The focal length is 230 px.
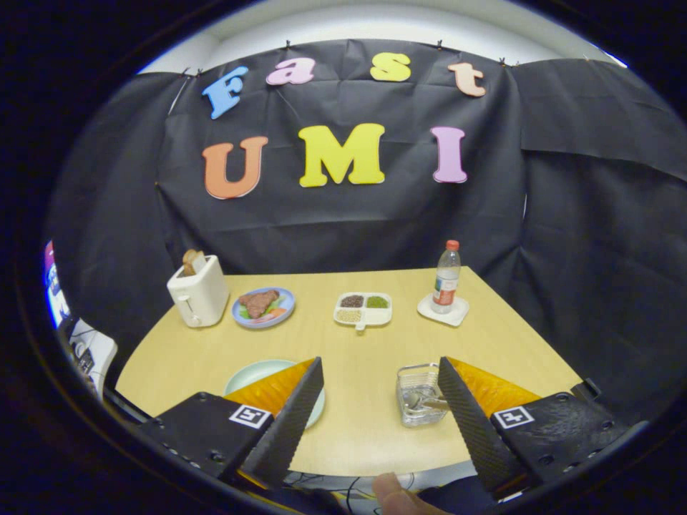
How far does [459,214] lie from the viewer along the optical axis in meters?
0.897

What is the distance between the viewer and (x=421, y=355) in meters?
0.438

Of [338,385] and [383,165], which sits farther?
[383,165]

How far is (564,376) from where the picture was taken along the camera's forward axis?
9.53 inches

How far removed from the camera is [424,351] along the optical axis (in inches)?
17.69

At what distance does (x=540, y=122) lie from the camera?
1.616 feet

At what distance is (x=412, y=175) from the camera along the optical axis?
2.769 feet

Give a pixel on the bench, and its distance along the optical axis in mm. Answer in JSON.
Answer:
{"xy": [368, 336], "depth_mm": 529}

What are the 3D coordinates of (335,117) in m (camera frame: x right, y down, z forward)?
(-0.063, -0.628, 0.748)

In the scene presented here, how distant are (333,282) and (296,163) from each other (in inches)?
21.82

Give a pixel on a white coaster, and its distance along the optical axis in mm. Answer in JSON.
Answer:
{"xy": [442, 312], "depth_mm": 564}

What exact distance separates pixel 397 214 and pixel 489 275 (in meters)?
0.571

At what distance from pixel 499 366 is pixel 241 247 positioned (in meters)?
1.055

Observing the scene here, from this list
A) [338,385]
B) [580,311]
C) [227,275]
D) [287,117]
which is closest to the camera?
[338,385]

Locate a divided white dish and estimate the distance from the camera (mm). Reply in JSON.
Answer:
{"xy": [363, 309], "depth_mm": 618}

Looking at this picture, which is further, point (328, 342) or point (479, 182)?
point (479, 182)

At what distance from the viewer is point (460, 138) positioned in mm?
740

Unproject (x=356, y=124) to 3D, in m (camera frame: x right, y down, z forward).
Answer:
(0.021, -0.597, 0.763)

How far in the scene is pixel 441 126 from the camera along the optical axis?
2.412 ft

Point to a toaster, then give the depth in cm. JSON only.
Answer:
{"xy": [198, 292], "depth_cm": 52.1}

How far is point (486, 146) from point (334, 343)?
1.025m
